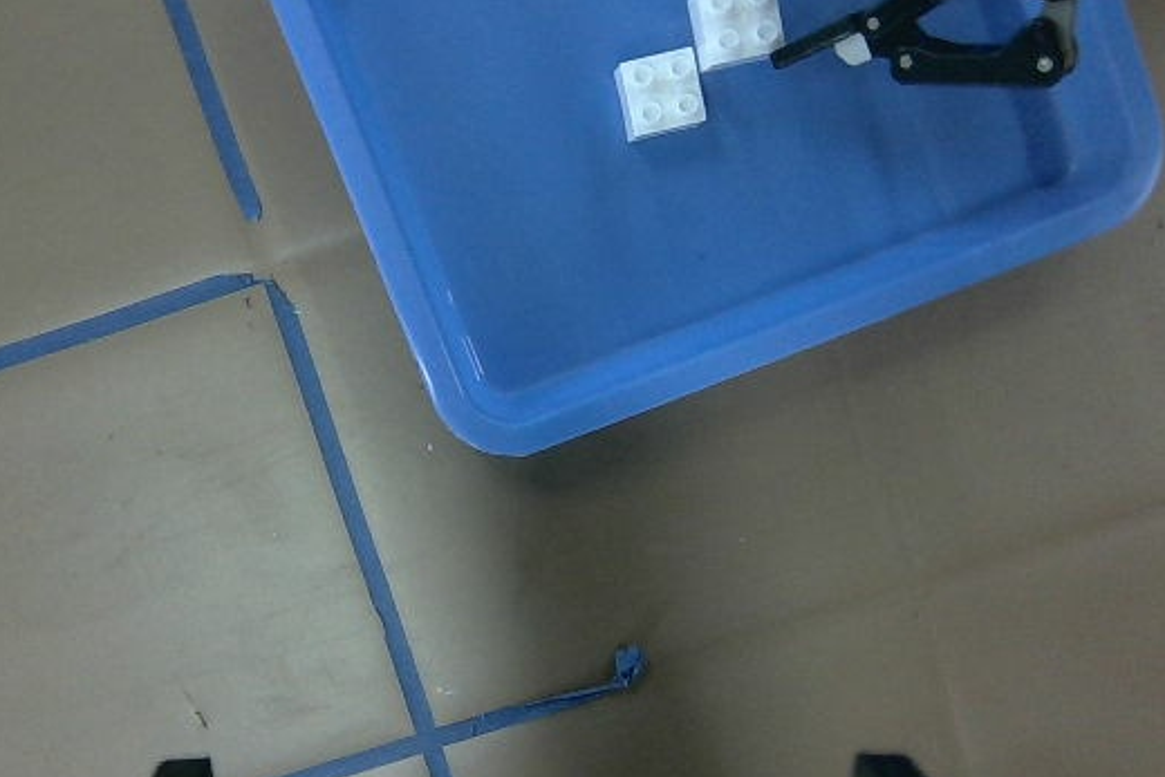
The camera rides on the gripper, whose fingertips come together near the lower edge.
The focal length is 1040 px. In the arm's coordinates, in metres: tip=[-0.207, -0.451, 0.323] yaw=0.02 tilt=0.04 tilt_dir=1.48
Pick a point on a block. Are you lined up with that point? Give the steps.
Block: pixel (659, 88)
Where the gripper would land: (487, 467)
Offset right in the picture ≈ 0.077 m
Offset up in the picture ≈ 0.168 m
Picture right, in the arm's axes = (cos(yaw), sin(yaw)) = (cos(0.02), sin(0.02)) = (1.000, 0.020)
Picture up, in the arm's axes = (-sin(yaw), cos(yaw)) = (-0.020, 1.000)
Move = offset right × picture right + offset up × picture up = 0.077 × (1.000, 0.020) + 0.168 × (-0.020, 1.000) = (0.074, 0.170) m
Goal = tip + move = (-0.207, -0.451) + (0.074, 0.170) = (-0.133, -0.281) m
Distance to move = √(0.074² + 0.170²) = 0.185 m
Lined up (within 0.02 m)? 0.185 ≥ 0.02, so no
